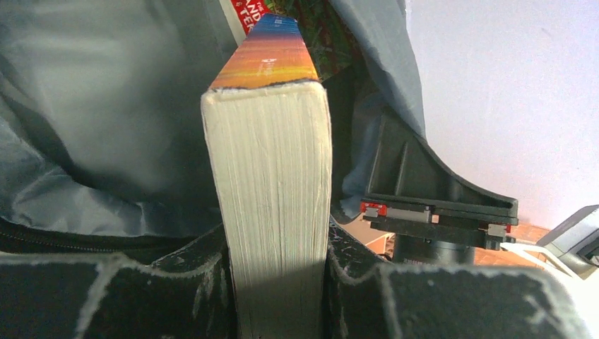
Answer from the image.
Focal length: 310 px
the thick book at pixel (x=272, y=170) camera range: 2.7 inches
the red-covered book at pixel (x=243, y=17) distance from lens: 11.9 inches
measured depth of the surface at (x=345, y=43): 12.5 inches
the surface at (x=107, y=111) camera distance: 9.7 inches
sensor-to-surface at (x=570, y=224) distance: 7.7 inches
